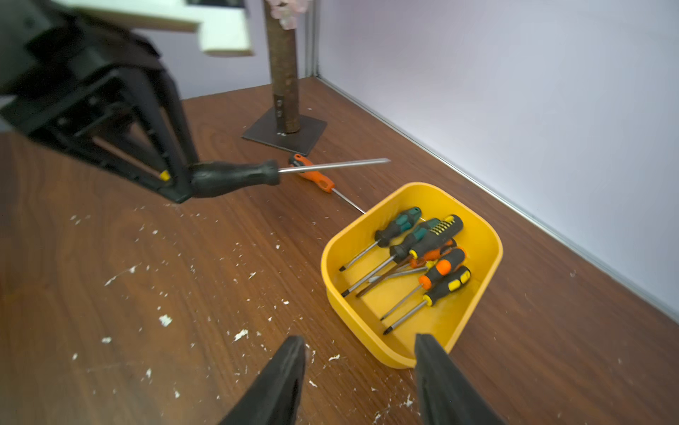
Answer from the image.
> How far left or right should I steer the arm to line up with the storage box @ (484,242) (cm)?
right: 19.2
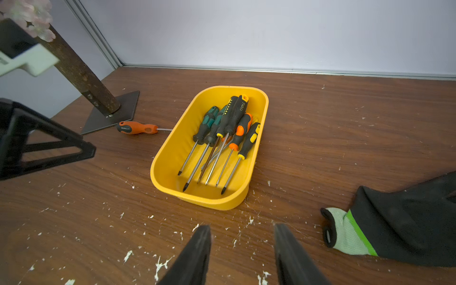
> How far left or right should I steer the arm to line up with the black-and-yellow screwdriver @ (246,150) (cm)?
right: 1.4
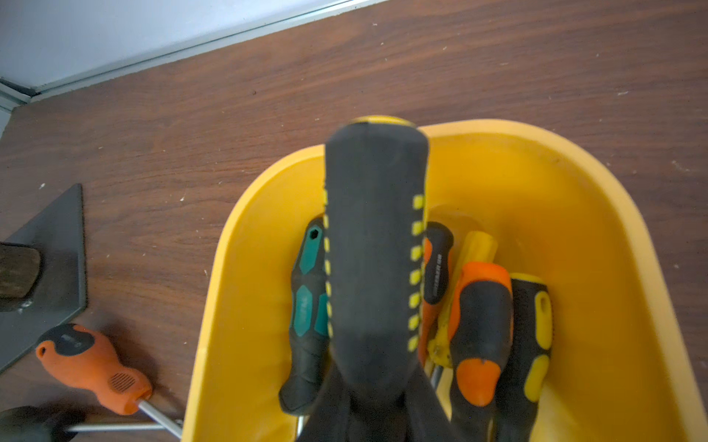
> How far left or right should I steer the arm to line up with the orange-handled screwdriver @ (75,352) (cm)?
left: 21.4
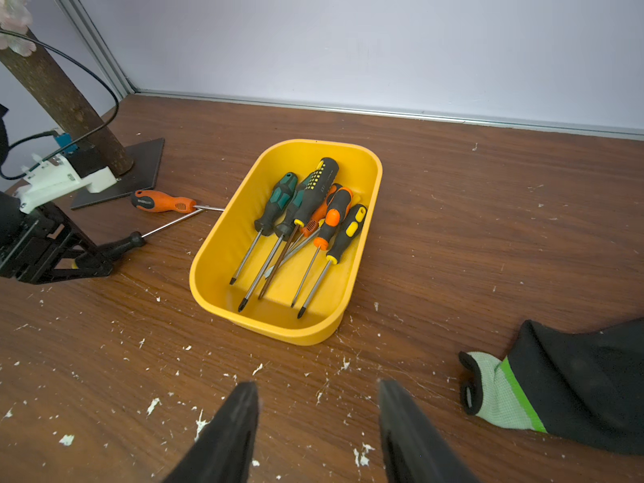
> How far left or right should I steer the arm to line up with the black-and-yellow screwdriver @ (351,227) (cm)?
right: 4.9
